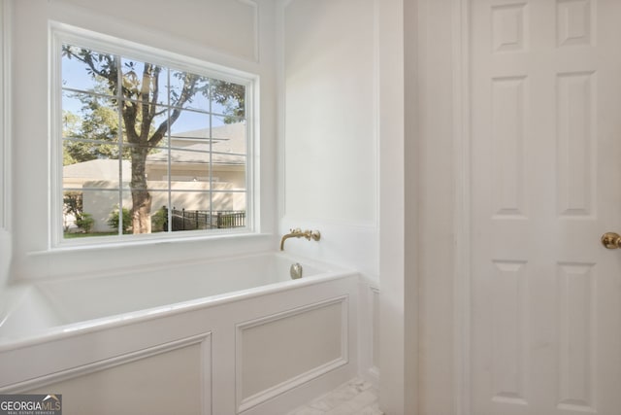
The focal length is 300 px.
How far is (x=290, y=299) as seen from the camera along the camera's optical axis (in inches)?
59.1

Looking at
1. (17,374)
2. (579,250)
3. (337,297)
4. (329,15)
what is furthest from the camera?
(329,15)

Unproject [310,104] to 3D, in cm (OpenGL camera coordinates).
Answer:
(0, 75, -221)

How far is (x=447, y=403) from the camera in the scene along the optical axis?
4.57 ft

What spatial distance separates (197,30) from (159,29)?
27 centimetres

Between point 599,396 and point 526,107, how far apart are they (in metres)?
1.19

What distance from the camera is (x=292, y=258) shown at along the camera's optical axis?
229cm

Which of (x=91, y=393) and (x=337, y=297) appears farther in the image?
(x=337, y=297)

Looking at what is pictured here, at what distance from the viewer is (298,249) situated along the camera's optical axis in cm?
233

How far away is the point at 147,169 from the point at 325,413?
6.21 feet

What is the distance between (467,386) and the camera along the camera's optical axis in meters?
1.36

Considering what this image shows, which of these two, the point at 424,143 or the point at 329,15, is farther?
the point at 329,15

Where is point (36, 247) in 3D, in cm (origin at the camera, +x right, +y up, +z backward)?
(-152, -22, -167)

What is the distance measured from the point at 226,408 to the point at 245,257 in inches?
46.6

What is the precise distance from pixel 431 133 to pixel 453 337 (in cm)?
95

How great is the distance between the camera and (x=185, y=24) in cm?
213

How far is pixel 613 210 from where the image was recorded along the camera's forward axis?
1169 millimetres

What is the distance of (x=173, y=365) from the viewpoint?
1171mm

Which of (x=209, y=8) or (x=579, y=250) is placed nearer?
(x=579, y=250)

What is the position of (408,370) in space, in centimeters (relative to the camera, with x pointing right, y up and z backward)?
(46, -76, -141)

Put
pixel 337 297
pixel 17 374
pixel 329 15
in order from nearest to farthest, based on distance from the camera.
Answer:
1. pixel 17 374
2. pixel 337 297
3. pixel 329 15

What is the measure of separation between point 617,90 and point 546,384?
1.21 metres

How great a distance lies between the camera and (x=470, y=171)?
4.46ft
